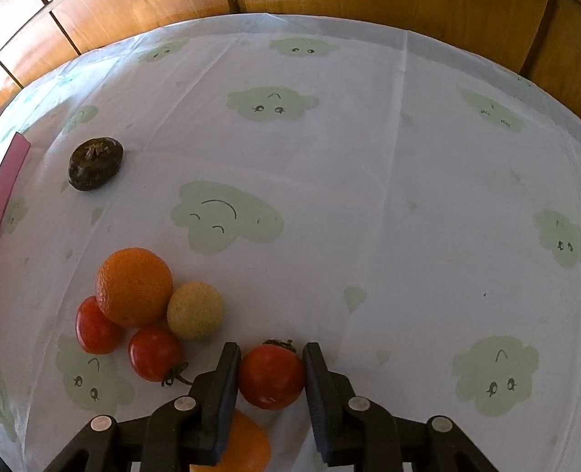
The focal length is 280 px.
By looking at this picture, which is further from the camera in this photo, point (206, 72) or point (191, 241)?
point (206, 72)

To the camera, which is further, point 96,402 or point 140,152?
point 140,152

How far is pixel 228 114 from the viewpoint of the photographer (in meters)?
0.188

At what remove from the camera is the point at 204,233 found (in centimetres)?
14.9

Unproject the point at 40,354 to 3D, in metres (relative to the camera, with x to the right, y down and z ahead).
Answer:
(-0.168, 0.073, 0.118)

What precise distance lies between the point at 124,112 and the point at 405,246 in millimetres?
251

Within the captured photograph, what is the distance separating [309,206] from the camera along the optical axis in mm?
151

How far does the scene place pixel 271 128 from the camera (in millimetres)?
178

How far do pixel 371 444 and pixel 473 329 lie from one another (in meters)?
0.099

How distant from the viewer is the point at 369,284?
131 millimetres

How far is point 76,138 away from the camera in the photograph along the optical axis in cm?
20.4

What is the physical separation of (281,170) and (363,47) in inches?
6.89

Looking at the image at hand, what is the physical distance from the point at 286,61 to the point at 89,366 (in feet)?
0.890

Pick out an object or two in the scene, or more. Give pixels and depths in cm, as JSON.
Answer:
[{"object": "red tomato", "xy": [271, 376], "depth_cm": 9.3}, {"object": "tan round fruit", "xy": [196, 310], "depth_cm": 11.1}, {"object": "dark fruit", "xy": [96, 164], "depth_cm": 15.6}]

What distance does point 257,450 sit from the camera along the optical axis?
0.082 meters

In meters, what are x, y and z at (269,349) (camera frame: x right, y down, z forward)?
(-0.008, 0.044, 0.103)

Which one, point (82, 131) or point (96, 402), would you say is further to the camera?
point (82, 131)

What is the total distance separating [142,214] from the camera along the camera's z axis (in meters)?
0.157
